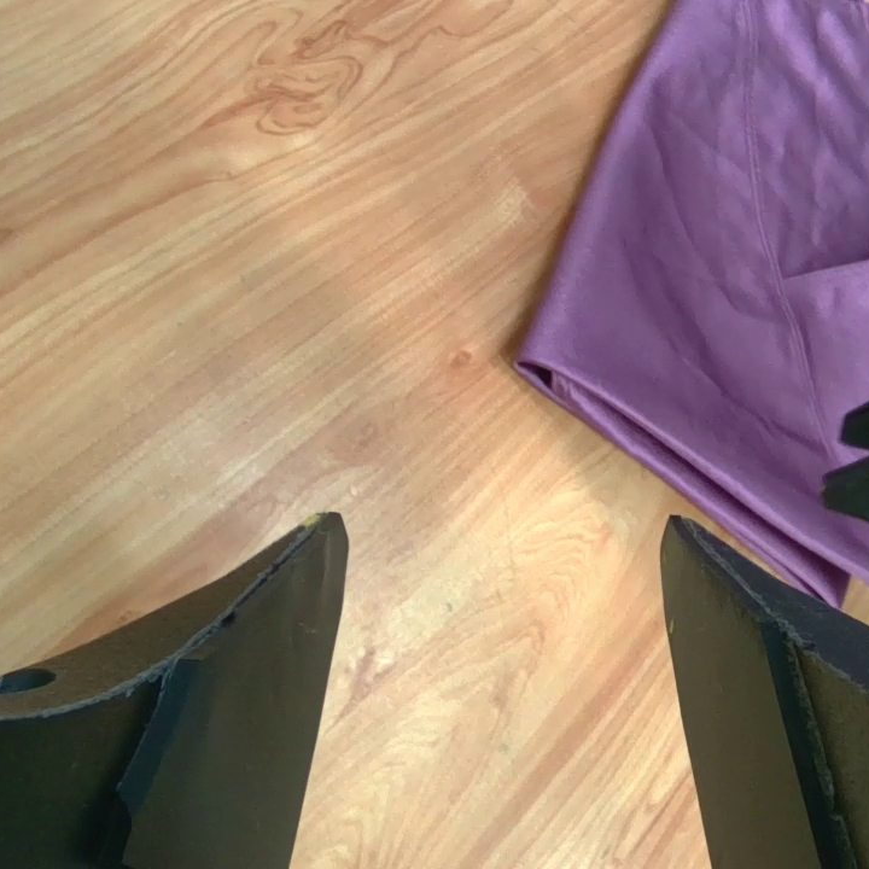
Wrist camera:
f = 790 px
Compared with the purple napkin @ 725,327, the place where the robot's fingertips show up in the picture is lower.
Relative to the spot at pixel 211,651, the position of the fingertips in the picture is higher.
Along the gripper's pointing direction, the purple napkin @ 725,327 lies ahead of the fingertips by 18.9 cm.
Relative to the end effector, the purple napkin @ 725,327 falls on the right.
